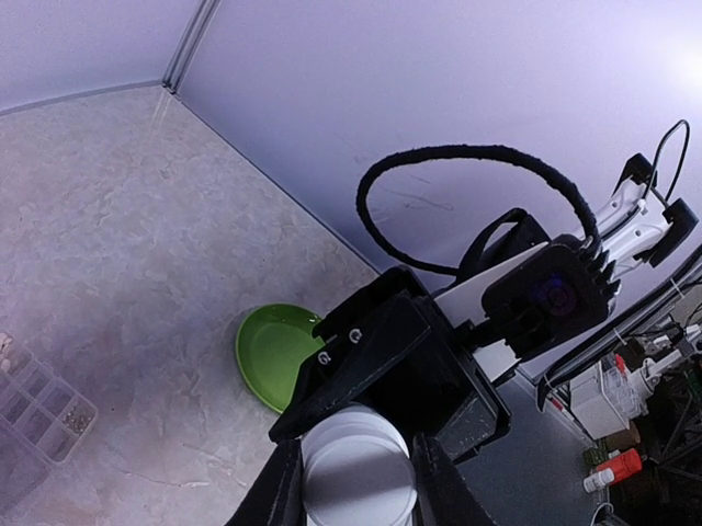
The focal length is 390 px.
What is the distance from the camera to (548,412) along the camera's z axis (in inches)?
27.09

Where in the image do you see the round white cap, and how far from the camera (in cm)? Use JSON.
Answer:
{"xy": [357, 469], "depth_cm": 8.1}

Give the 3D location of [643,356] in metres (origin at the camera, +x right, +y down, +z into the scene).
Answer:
(0.999, 0.320, 1.044)

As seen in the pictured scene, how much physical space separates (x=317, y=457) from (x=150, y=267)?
393 millimetres

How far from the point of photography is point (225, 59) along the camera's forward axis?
2.236ft

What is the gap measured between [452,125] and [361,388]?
0.563 m

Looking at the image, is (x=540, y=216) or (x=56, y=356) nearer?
(x=56, y=356)

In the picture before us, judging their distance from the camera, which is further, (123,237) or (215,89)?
(215,89)

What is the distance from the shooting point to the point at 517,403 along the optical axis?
642 mm

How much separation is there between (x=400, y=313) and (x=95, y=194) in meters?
0.446

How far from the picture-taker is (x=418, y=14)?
53.1 centimetres

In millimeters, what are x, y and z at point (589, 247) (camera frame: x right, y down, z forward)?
(86, -6, 122)

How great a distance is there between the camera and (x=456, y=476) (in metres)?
0.072

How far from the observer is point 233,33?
652 millimetres

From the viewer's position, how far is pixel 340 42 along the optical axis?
59.5 centimetres

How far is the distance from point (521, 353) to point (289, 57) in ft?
2.205

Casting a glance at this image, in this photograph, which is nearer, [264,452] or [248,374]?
[264,452]

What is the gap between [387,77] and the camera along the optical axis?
597 millimetres
